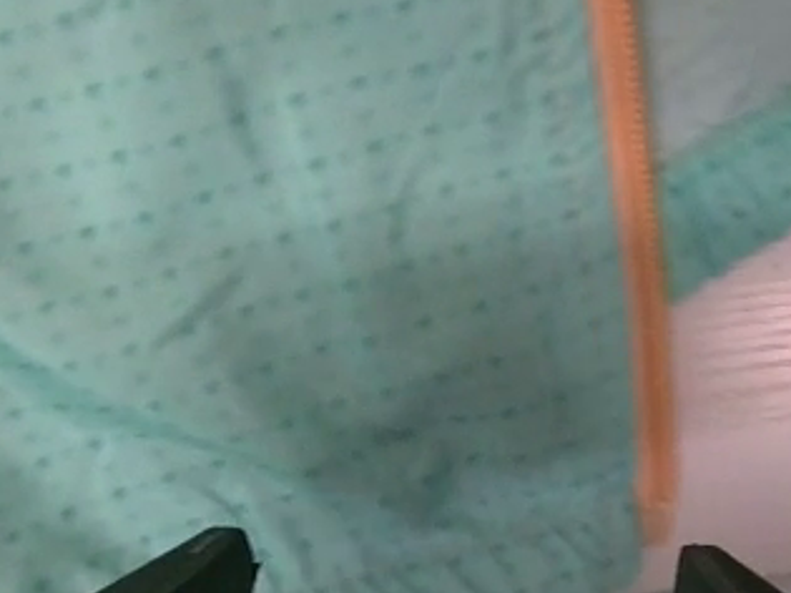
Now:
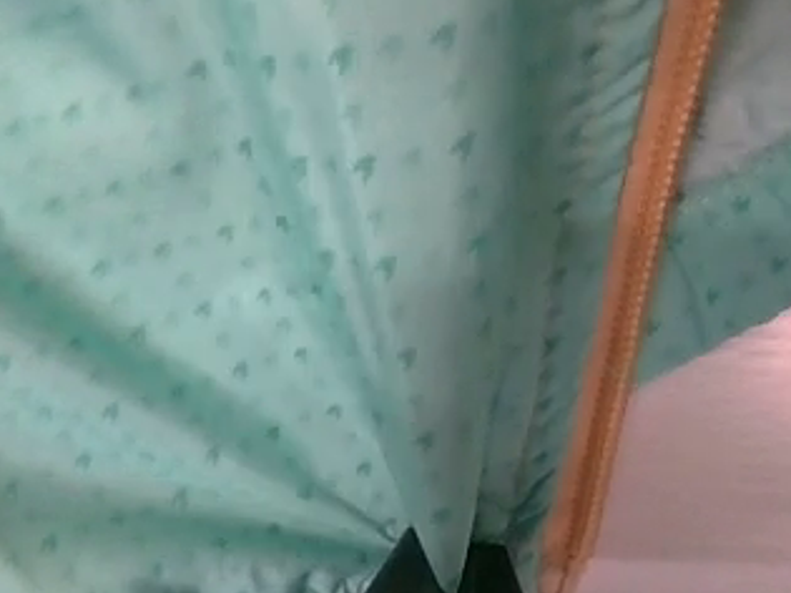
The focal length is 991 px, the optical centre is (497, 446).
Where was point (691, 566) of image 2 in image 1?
out of view
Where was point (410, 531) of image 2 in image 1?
moved
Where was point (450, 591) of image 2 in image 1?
on the gripper
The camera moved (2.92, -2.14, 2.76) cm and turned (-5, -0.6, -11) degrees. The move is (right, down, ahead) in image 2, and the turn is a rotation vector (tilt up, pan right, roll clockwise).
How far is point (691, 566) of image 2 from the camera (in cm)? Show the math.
Match in image 1: out of view, so can't triangulate
Depth: about 15.9 cm
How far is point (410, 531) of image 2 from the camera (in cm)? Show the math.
Match in image 1: it moved, so can't triangulate
Depth: about 14.1 cm
